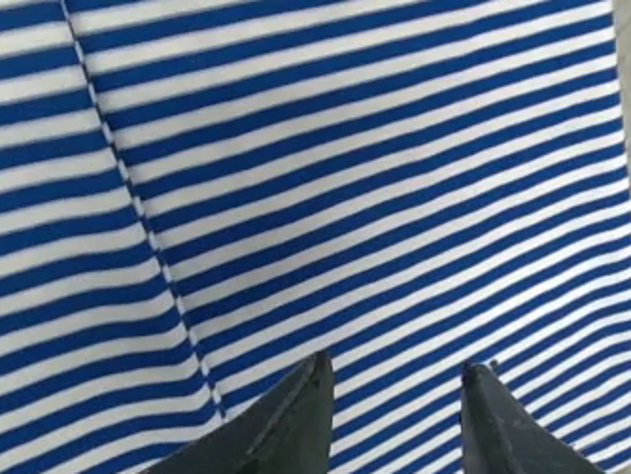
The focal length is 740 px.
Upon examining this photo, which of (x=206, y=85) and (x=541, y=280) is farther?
(x=541, y=280)

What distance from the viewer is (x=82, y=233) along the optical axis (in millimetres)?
200

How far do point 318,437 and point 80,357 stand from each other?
3.74 inches

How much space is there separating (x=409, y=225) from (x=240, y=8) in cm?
8.6

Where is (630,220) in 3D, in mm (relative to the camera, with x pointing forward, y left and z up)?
(298, -132, 8)

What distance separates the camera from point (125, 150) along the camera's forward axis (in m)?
0.202

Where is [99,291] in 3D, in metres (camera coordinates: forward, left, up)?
(0.205, 0.056, -0.015)

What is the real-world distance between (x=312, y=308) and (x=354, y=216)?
0.032 metres

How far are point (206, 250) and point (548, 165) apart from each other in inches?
5.24

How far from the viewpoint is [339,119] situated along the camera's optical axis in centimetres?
22.8

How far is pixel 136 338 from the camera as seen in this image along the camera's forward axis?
211mm

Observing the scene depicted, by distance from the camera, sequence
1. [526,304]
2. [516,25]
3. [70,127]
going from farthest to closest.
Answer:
[526,304]
[516,25]
[70,127]

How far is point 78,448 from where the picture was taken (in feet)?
0.686

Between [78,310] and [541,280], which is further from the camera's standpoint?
[541,280]

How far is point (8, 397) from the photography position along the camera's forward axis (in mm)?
199

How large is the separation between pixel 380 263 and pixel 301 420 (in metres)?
0.132

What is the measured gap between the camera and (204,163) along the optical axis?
21.1 cm

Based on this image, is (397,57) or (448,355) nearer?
(397,57)

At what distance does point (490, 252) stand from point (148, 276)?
12.2cm

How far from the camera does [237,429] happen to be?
0.105 m

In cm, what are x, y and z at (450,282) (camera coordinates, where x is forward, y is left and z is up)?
(25.9, -4.8, -1.6)

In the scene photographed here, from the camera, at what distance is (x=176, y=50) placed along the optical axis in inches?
7.99

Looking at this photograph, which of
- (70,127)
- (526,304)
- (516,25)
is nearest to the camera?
(70,127)
